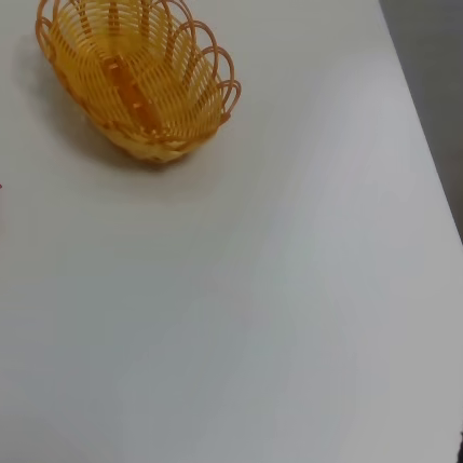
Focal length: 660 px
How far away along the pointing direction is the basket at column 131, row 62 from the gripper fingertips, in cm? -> About 43.8 cm.
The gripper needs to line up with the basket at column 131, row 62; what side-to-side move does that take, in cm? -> Left: 3.1 cm.
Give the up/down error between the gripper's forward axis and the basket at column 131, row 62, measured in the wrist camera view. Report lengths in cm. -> Up: 1.7 cm.
